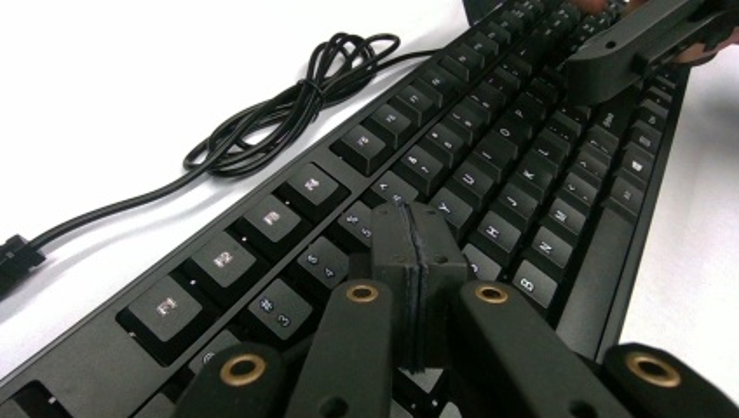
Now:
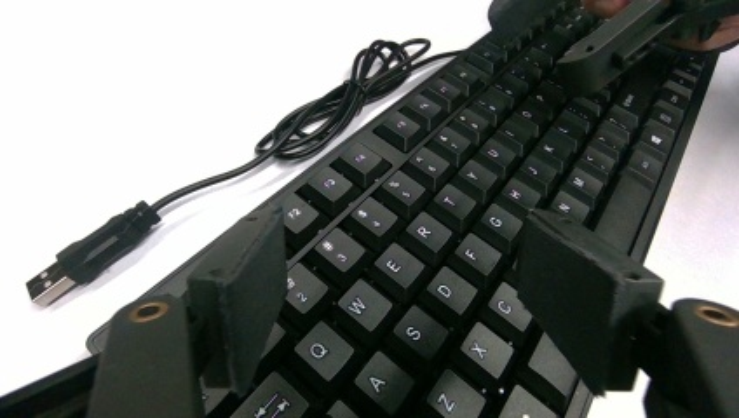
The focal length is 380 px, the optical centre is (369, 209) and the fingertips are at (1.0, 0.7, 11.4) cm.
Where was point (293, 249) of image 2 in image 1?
[221, 308]
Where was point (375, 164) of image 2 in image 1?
[330, 192]
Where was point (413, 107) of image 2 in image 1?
[378, 119]
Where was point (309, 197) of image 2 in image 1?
[246, 234]
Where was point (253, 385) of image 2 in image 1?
out of view
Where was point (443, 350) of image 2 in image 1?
out of view
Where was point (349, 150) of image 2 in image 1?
[298, 173]
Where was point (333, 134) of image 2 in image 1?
[283, 146]
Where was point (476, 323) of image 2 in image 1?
[447, 403]
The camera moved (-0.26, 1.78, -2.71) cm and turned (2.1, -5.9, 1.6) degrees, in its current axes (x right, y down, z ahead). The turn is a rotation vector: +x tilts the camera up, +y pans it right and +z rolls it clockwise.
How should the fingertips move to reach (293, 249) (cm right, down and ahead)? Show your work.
Match in image 1: (221, 308)
Lens distortion: small
Without the rotation = (221, 308) rotated by (-2.1, 5.9, -1.6) degrees = (266, 323)
Disparity in y = 323 − 249 = 74 px
Pixels from centre = 323 − 209 = 114 px
Depth = (focal length × move down − pixels from centre × move ahead) ÷ disparity = (380 × 1.78 − 114 × (-2.71)) ÷ 74 = (676.4 − (-308.94)) ÷ 74 = 985.34 ÷ 74 = 13.3 cm
Right of the camera = (x − centre x) × depth ÷ focal length = (293 − 369) × 13.3 ÷ 380 = -2.7 cm
Down from the camera = (y − centre y) × depth ÷ focal length = (249 − 209) × 13.3 ÷ 380 = 1.4 cm
Offset = (right, down, depth) − fingertips = (-2.7, 1.4, 13.3) − (1.0, 0.7, 11.4) = (-3.7, 0.7, 1.9) cm
Between the fingers? no
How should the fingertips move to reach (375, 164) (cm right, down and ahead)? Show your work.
Match in image 1: (330, 192)
Lens distortion: small
Without the rotation = (330, 192) rotated by (-2.1, 5.9, -1.6) degrees = (369, 207)
Disparity in y = 207 − 164 = 43 px
Pixels from centre = 207 − 209 = -2 px
Depth = (focal length × move down − pixels from centre × move ahead) ÷ disparity = (380 × 1.78 − (-2) × (-2.71)) ÷ 43 = (676.4 − 5.42) ÷ 43 = 670.98 ÷ 43 = 15.6 cm
Right of the camera = (x − centre x) × depth ÷ focal length = (375 − 369) × 15.6 ÷ 380 = 0.2 cm
Down from the camera = (y − centre y) × depth ÷ focal length = (164 − 209) × 15.6 ÷ 380 = -1.8 cm
Offset = (right, down, depth) − fingertips = (0.2, -1.8, 15.6) − (1.0, 0.7, 11.4) = (-0.8, -2.5, 4.2) cm
Between the fingers? no
